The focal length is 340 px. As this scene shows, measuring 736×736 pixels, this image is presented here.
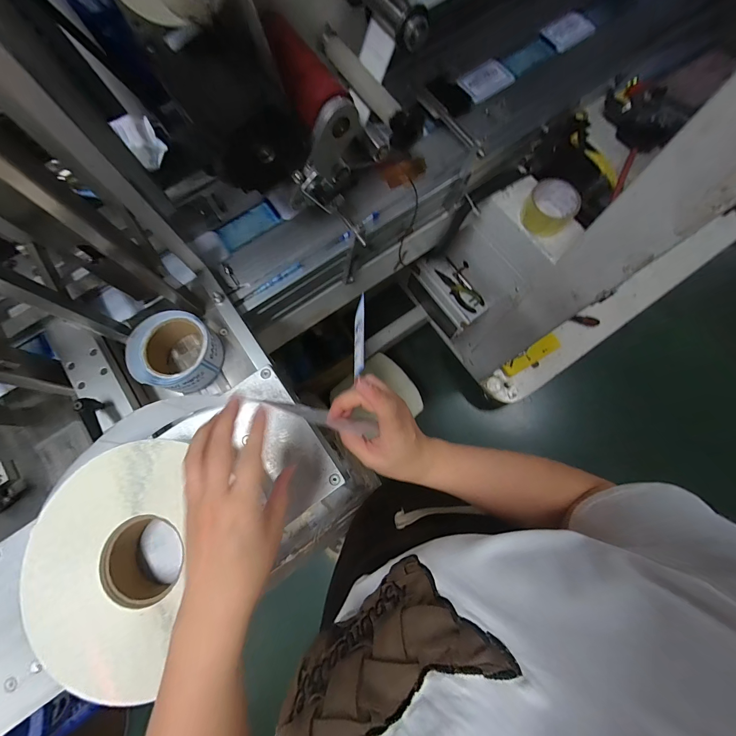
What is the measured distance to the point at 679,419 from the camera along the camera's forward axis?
1174 millimetres

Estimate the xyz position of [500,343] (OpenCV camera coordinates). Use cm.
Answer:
(38.3, -7.2, 98.7)

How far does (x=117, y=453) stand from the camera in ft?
1.20

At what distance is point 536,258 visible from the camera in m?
0.66

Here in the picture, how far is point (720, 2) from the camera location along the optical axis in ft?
2.11

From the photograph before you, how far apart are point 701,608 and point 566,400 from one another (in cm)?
139.8

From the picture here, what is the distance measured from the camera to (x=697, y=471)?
117.3cm

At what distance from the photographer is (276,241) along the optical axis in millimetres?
540

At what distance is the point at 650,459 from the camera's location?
4.337ft

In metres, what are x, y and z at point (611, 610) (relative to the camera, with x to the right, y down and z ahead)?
(0.130, 0.130, 0.182)

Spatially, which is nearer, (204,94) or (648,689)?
(648,689)

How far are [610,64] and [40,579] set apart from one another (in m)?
1.09

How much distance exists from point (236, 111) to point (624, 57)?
707mm

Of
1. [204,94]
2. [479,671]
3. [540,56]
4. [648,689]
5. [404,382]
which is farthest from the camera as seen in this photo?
[404,382]

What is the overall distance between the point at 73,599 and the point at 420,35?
2.275ft

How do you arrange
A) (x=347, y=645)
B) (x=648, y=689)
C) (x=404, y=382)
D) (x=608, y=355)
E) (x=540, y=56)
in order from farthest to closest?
(x=608, y=355) → (x=404, y=382) → (x=540, y=56) → (x=347, y=645) → (x=648, y=689)

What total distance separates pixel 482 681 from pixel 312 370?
1005 mm

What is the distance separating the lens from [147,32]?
13.35 inches

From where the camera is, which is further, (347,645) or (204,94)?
(204,94)

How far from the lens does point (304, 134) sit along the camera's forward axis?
0.38 metres

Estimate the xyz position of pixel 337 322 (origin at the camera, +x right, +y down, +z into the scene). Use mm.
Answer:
(-100, -149, 1108)

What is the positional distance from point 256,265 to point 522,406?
1.20m

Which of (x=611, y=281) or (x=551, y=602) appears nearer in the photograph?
(x=551, y=602)
